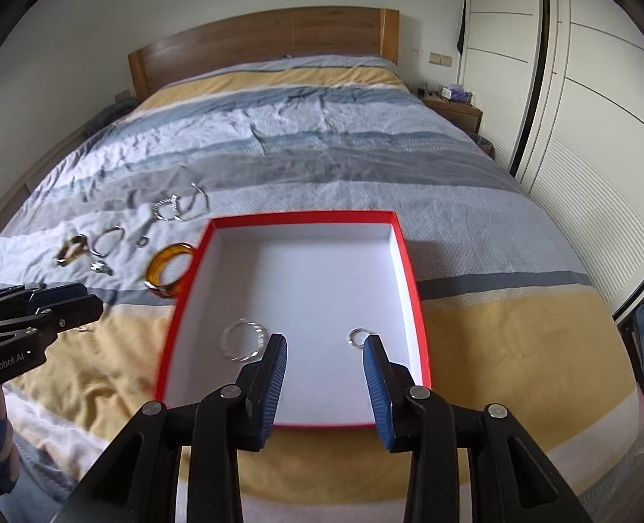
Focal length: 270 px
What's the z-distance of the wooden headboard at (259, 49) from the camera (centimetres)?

~126.2 cm.

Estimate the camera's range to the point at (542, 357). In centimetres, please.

~18.1 cm.

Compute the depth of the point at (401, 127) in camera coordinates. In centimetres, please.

~59.3 cm.

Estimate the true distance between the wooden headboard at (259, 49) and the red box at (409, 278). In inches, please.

~70.2 in.

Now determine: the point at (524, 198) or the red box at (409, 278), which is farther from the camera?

The point at (524, 198).

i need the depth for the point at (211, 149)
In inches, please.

~21.1 in.

